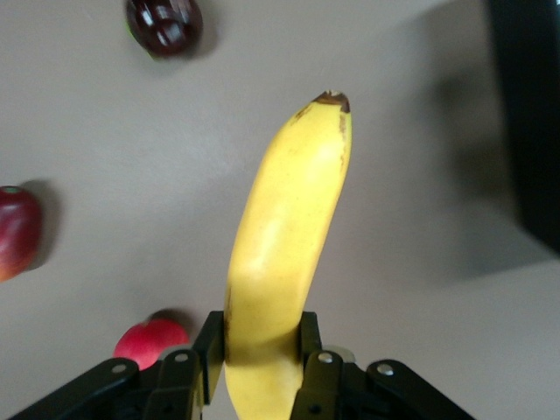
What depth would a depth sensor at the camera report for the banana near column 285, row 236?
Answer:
Around 5.0 in
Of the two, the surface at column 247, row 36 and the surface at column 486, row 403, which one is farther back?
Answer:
The surface at column 486, row 403
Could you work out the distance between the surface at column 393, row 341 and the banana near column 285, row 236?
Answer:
Around 11.8 in
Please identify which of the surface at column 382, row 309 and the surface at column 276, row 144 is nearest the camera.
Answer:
The surface at column 276, row 144
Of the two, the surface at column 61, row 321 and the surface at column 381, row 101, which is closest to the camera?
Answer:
The surface at column 381, row 101
